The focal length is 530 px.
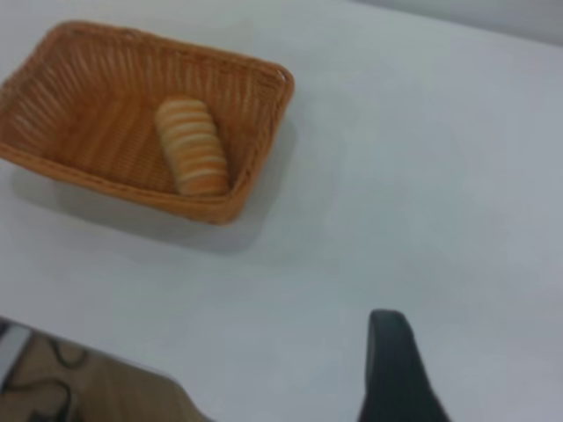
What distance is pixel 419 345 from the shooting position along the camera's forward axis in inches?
20.40

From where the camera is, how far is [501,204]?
0.597 meters

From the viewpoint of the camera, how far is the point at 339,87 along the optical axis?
0.687 metres

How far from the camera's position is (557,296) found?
54.2 cm

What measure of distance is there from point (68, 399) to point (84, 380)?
58 mm

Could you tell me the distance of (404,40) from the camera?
72.8cm

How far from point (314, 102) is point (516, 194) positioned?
261mm

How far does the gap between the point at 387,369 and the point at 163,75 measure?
0.593 m

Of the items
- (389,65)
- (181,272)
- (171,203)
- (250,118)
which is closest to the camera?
(171,203)

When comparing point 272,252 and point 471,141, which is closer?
point 272,252

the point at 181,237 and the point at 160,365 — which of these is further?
the point at 181,237

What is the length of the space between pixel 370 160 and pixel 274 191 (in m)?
0.121

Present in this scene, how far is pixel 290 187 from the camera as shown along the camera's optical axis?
61.2 centimetres

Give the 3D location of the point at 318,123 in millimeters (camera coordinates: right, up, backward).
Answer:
(51, 113, -658)

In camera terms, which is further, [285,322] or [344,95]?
[344,95]

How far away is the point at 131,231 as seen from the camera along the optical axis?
58.6 centimetres

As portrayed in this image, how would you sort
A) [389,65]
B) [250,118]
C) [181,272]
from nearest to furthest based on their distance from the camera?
[181,272]
[250,118]
[389,65]

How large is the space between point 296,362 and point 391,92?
36.5 cm

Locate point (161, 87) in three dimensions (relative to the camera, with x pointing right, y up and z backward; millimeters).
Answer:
(-139, 154, -646)

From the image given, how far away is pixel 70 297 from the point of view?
0.549m

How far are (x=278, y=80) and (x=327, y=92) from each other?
0.394 ft

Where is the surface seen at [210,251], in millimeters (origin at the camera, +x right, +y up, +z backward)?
(-71, -38, -572)

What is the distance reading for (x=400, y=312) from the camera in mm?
535
